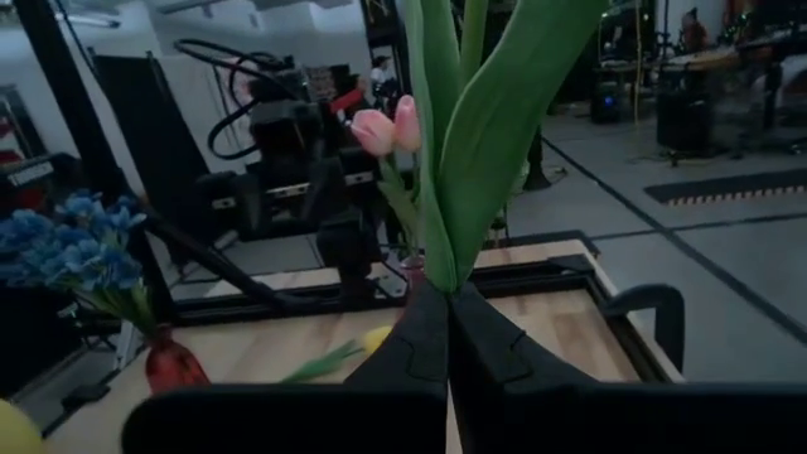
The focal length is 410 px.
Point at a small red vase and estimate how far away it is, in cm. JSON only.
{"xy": [174, 371], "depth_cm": 50.5}
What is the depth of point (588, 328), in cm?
53.4
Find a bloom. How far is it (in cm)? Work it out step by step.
Location: (371, 126)
Edges: (372, 110), (372, 154)
Size in pixels = 154 - 110 = 44 px
Physical size ≈ 4.1 cm
Distance = focal length · physical size / size in pixels = 410 · 4.1 / 44 = 38.2 cm
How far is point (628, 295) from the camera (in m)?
0.513
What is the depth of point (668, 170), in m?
3.577
